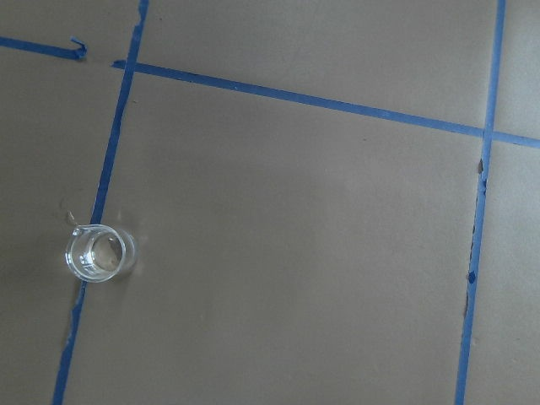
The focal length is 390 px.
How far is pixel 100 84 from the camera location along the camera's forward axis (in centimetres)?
40.8

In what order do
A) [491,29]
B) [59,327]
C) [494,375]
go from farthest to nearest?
[491,29] > [494,375] > [59,327]

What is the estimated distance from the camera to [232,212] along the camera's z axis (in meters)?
0.408

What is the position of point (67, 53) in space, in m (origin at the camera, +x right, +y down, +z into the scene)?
(-0.213, -0.155, 0.408)

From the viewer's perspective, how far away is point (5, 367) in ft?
1.229

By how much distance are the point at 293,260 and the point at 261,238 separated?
0.040 metres

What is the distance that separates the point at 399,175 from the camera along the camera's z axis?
1.405 ft

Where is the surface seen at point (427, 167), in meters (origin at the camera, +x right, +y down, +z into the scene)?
(0.173, -0.037, 0.432)

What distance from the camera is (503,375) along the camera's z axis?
41.8 cm

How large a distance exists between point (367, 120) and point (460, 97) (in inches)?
4.45

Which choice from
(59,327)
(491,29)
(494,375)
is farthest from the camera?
(491,29)

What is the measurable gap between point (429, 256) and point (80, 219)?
367 millimetres

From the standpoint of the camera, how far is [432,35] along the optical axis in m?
0.447

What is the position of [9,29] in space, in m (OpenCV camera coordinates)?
(-0.273, -0.179, 0.404)

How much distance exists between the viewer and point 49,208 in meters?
0.392

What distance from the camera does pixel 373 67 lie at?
1.433 ft

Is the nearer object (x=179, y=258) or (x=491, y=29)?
(x=179, y=258)

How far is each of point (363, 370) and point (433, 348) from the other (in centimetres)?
7.9

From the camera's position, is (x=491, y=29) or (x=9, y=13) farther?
(x=491, y=29)

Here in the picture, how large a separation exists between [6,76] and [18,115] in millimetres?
43

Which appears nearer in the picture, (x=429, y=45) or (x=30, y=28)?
(x=30, y=28)

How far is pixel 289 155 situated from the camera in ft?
1.375

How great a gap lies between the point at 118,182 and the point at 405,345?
34.4 cm
